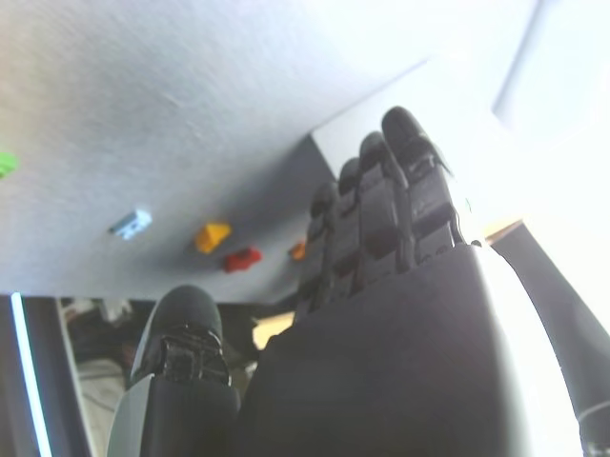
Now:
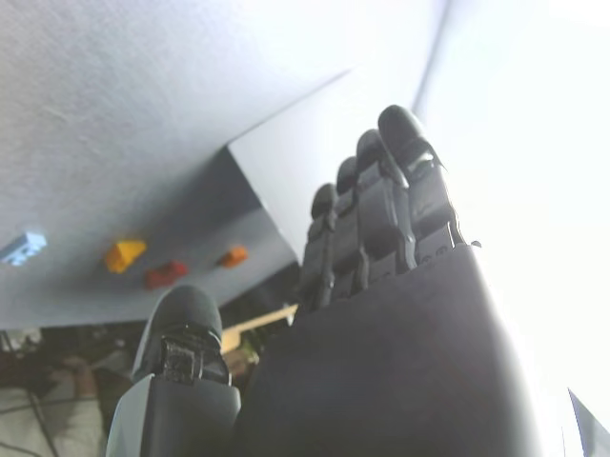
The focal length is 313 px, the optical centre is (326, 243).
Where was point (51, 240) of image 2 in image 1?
[155, 218]
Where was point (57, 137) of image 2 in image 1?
[170, 122]
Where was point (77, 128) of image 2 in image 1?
[186, 113]
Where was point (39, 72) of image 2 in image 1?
[161, 60]
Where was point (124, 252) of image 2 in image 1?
[212, 234]
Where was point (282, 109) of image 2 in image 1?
[365, 97]
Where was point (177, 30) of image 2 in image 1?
[279, 18]
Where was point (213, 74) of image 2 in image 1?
[305, 61]
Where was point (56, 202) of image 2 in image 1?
[163, 183]
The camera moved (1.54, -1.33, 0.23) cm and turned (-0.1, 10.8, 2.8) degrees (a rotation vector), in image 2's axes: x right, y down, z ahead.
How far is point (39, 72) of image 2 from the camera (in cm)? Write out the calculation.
In image 1: (161, 60)
Lens distortion: too large to triangulate
Depth by eye ≈ 16.3 cm
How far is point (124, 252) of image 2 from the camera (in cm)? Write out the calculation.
In image 1: (212, 234)
Lens distortion: small
Corrected for the turn = (212, 234) rotated by (0.1, -10.8, -2.8) degrees = (139, 240)
Disparity in x = 139 − 124 = 15 px
Pixels from centre = 139 − 326 = -187 px
Depth = (focal length × move right − pixels from centre × move ahead) ÷ disparity = (313 × 1.54 − (-187) × 0.23) ÷ 15 = (482.02 − (-43.01)) ÷ 15 = 525.03 ÷ 15 = 35.0 cm
